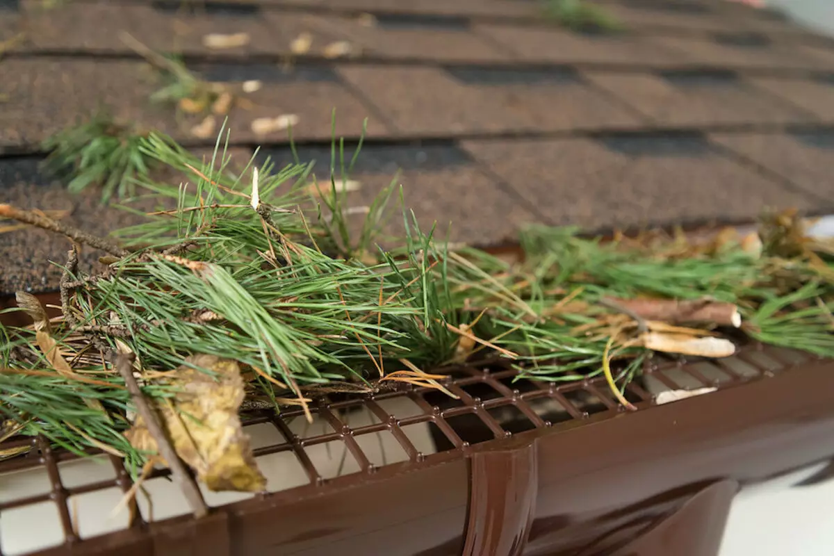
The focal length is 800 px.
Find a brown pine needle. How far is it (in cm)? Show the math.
Location: (611, 377)
Edges: (608, 338), (629, 410)
Size in pixels = sqrt((629 - 608)**2 + (410 - 338)**2) = 75 px
Real size ~ 3.4 cm
Distance = focal length * real size / size in pixels = 800 * 3.4 / 75 = 36.3 cm
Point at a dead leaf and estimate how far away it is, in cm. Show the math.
Location: (207, 425)
Edges: (183, 365), (235, 490)
Size in pixels = sqrt((235 - 183)**2 + (490 - 365)**2) = 135 px
Real size ~ 4.8 cm
Distance = focal length * real size / size in pixels = 800 * 4.8 / 135 = 28.4 cm
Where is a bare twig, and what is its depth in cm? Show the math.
Location: (162, 438)
Edges: (117, 355), (203, 515)
Size in pixels = sqrt((203 - 117)**2 + (515 - 355)**2) = 182 px
Real size ~ 6.3 cm
Distance = focal length * real size / size in pixels = 800 * 6.3 / 182 = 27.7 cm
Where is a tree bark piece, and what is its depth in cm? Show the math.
Location: (681, 311)
Edges: (604, 299), (739, 316)
Size in pixels = sqrt((739 - 604)**2 + (316 - 299)**2) = 136 px
Real size ~ 7.1 cm
Distance = focal length * real size / size in pixels = 800 * 7.1 / 136 = 41.8 cm
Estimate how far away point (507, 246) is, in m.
0.463
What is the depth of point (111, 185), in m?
0.423
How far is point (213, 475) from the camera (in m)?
0.276
